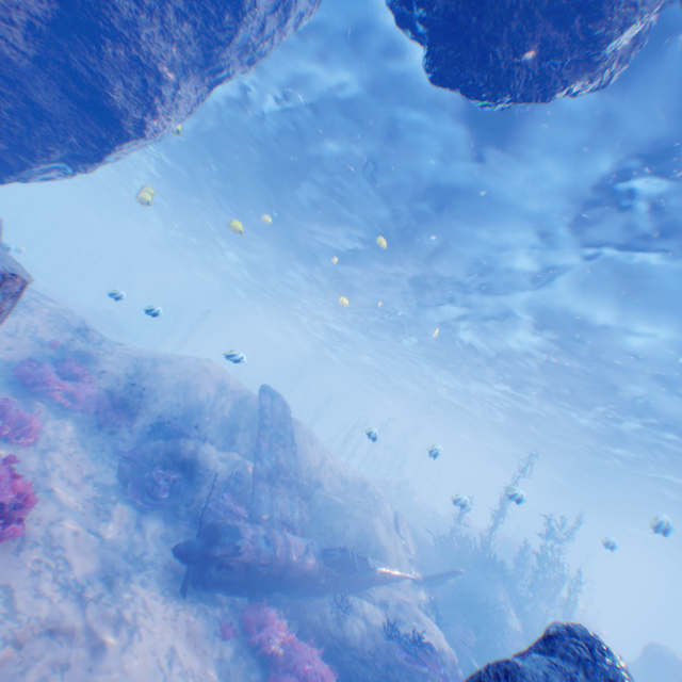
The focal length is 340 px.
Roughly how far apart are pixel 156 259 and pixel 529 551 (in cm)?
7367

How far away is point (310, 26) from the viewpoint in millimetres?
9500

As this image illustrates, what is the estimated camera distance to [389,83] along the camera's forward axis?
9.66 m

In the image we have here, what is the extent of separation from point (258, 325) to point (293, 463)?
5720 cm

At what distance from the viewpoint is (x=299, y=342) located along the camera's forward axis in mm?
57188

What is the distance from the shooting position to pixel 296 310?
128ft

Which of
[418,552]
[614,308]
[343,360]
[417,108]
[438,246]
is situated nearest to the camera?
[417,108]

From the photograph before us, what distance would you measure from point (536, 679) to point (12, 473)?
8614 millimetres

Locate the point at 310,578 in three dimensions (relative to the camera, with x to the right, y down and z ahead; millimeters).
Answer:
(-801, 6252, 8992)

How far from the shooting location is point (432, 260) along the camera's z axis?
1588cm

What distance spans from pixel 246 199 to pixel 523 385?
21.3 meters

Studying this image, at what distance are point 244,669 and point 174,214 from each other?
117 feet

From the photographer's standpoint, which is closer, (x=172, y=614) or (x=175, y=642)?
(x=175, y=642)

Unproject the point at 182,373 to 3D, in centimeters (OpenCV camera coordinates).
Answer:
(-665, 136, 1432)

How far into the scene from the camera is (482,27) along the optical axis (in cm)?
478

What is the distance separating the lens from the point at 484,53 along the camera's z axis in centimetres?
499

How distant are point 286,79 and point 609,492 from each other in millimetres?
41209

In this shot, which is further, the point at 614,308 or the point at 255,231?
the point at 255,231

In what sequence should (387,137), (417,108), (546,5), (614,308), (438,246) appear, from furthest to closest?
(438,246) → (614,308) → (387,137) → (417,108) → (546,5)

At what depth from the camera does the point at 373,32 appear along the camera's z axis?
873cm

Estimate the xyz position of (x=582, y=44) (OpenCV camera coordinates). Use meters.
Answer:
(3.28, -4.04, 4.64)

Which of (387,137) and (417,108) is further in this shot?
(387,137)

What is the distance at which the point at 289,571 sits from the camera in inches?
336
